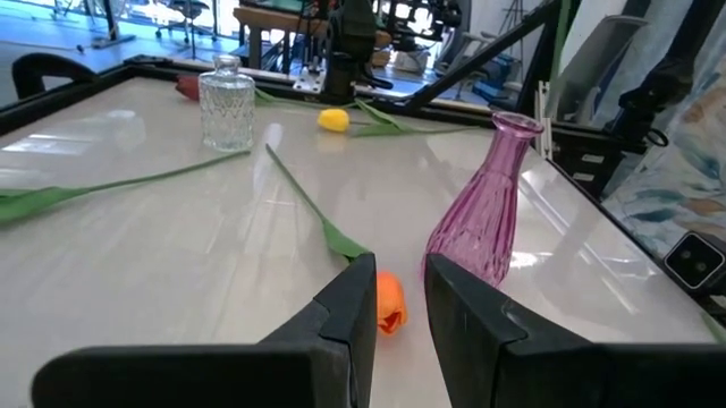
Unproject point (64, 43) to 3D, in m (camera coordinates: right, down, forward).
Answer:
(-2.972, -1.611, 3.573)

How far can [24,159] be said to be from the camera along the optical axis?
0.377 metres

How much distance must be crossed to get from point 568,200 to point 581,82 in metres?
2.051

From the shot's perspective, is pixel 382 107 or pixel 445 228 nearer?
pixel 445 228

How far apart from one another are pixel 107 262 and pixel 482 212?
0.931 ft

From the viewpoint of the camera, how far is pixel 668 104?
2.373ft

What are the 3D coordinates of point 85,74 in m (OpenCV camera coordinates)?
(-0.425, -0.202, 0.550)

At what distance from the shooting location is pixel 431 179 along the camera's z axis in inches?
19.77

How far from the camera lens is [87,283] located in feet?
0.842

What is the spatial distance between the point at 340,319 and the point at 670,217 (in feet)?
10.043

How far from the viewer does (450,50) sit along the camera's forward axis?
3.704m

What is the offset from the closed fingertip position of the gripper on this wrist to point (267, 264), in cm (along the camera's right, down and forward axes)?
(-9.3, 2.8, 19.5)

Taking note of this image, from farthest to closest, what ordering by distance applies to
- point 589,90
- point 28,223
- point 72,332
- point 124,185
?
point 589,90 > point 124,185 > point 28,223 > point 72,332

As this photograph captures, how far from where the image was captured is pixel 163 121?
0.514 m

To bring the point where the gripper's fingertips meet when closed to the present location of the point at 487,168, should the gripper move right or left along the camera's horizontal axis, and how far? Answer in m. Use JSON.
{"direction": "right", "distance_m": 0.076}

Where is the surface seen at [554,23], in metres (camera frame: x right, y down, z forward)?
(0.330, -0.325, 0.641)

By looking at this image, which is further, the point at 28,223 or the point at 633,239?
the point at 633,239

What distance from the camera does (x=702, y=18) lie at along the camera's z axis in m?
0.663

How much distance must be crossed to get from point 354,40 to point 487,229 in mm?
469

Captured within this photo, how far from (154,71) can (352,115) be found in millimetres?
370

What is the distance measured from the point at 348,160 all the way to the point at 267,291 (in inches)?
10.49

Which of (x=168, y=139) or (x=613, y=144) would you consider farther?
(x=613, y=144)

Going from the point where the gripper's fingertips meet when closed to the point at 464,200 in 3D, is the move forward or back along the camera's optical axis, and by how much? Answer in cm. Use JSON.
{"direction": "forward", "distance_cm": 16.9}

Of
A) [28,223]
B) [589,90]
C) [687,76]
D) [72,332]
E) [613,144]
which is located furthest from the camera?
[589,90]

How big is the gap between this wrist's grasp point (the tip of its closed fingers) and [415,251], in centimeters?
25.2

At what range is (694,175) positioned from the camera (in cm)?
225.5

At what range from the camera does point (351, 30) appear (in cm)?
60.4
